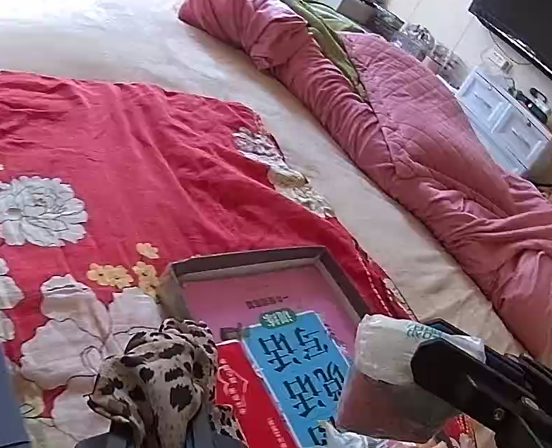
Query: Could you estimate how far the point at (383,330) is from the camera? Answer in cm. A rough figure will do. Write numbers in words.
Result: sixteen centimetres
Query: Camera-to-point at (300,308) range? Answer in cm. A rough figure will do. Write numbers in words.
Result: forty-seven centimetres
Query: Depth-wise, the point at (269,442) or the point at (240,182): which comes first?
Result: the point at (269,442)
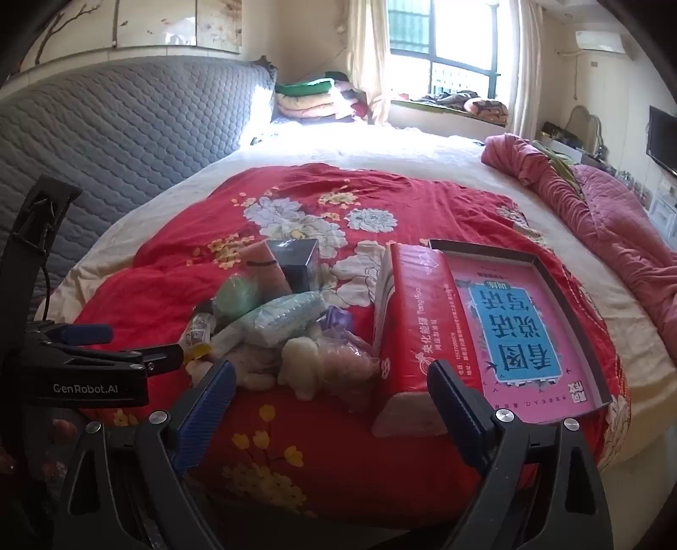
Query: Could you estimate how far the point at (378,503) is from the camera? Answer in cm. A rough figure will do. Write numbers in words.
Result: seventeen centimetres
Query: Camera-to-point at (381,67) range? Answer in cm. A rough figure will do. Write numbers in words.
Result: one hundred eighty-six centimetres
Query: Depth-wise, the point at (202,326) or the point at (180,180): which comes first?
Result: the point at (202,326)
